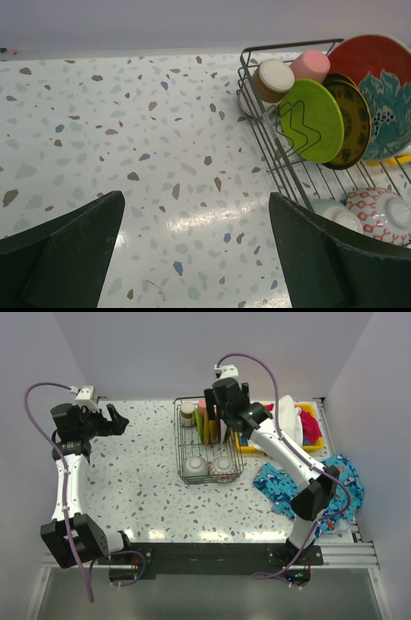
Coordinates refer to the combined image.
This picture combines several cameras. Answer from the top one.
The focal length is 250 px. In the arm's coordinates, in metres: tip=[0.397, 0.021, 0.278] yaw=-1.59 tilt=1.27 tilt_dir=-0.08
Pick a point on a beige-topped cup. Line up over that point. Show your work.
Beige-topped cup: at (274, 78)
Spot straight below the gripper: (168, 240)
Error right in the image ≈ 0.150 m
Error up in the image ≈ 0.245 m
Image right, in the arm's axes = (cos(yaw), sin(yaw)) = (cos(-1.59), sin(-1.59)) = (-0.019, -1.000)
Image up, in the arm's axes = (-sin(yaw), cos(yaw)) = (1.000, -0.019)
Move = error right · image right + error up · image up = 0.150 · (-0.019, -1.000) + 0.245 · (1.000, -0.019) = (0.242, -0.155) m
Goal = tip + move = (0.397, 0.021) + (0.242, -0.155) = (0.639, -0.134) m
Distance to move = √(0.242² + (-0.155)²) = 0.287 m
Lined up already (within 0.02 m)? 0.287 ≥ 0.02, so no
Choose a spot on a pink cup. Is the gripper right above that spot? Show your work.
Pink cup: at (309, 64)
Spot straight below the gripper: (168, 240)
Error right in the image ≈ 0.212 m
Error up in the image ≈ 0.274 m
Image right, in the arm's axes = (cos(yaw), sin(yaw)) = (cos(-1.59), sin(-1.59)) = (-0.019, -1.000)
Image up, in the arm's axes = (-sin(yaw), cos(yaw)) = (1.000, -0.019)
Move = error right · image right + error up · image up = 0.212 · (-0.019, -1.000) + 0.274 · (1.000, -0.019) = (0.270, -0.217) m
Goal = tip + move = (0.397, 0.021) + (0.270, -0.217) = (0.667, -0.196) m
Distance to move = √(0.270² + (-0.217)²) = 0.346 m
Lined up (within 0.02 m)? 0.346 ≥ 0.02, so no
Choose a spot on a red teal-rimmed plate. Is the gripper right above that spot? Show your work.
Red teal-rimmed plate: at (379, 84)
Spot straight below the gripper: (168, 240)
Error right in the image ≈ 0.318 m
Error up in the image ≈ 0.233 m
Image right, in the arm's axes = (cos(yaw), sin(yaw)) = (cos(-1.59), sin(-1.59)) = (-0.019, -1.000)
Image up, in the arm's axes = (-sin(yaw), cos(yaw)) = (1.000, -0.019)
Move = error right · image right + error up · image up = 0.318 · (-0.019, -1.000) + 0.233 · (1.000, -0.019) = (0.227, -0.322) m
Goal = tip + move = (0.397, 0.021) + (0.227, -0.322) = (0.624, -0.301) m
Distance to move = √(0.227² + (-0.322)²) = 0.394 m
Lined up (within 0.02 m)? 0.394 ≥ 0.02, so no
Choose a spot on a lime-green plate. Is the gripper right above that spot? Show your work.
Lime-green plate: at (311, 119)
Spot straight below the gripper: (168, 240)
Error right in the image ≈ 0.228 m
Error up in the image ≈ 0.194 m
Image right, in the arm's axes = (cos(yaw), sin(yaw)) = (cos(-1.59), sin(-1.59)) = (-0.019, -1.000)
Image up, in the arm's axes = (-sin(yaw), cos(yaw)) = (1.000, -0.019)
Move = error right · image right + error up · image up = 0.228 · (-0.019, -1.000) + 0.194 · (1.000, -0.019) = (0.190, -0.232) m
Goal = tip + move = (0.397, 0.021) + (0.190, -0.232) = (0.587, -0.211) m
Distance to move = √(0.190² + (-0.232)²) = 0.300 m
Lined up (within 0.02 m)? 0.300 ≥ 0.02, so no
